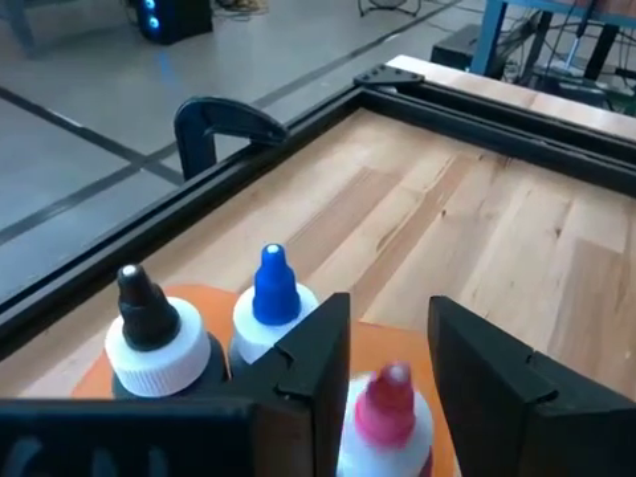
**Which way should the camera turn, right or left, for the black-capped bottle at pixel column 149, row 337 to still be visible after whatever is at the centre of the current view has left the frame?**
left

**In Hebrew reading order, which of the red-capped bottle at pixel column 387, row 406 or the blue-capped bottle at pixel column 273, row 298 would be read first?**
the red-capped bottle

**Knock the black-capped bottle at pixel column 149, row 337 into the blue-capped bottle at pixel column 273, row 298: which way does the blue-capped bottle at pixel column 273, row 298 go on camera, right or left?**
right

